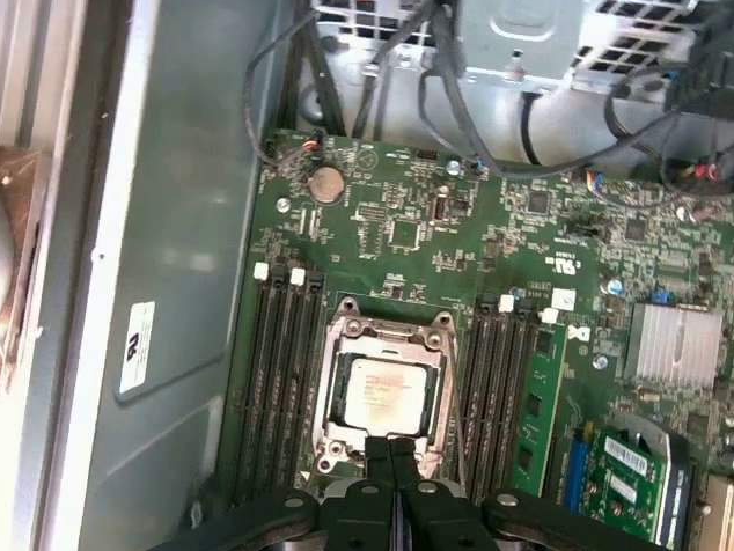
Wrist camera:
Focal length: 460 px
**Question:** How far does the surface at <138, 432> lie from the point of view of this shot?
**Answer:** 16.8 centimeters

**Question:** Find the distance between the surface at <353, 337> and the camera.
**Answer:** 26.0 centimeters

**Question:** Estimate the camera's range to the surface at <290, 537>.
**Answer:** 9.9 centimeters

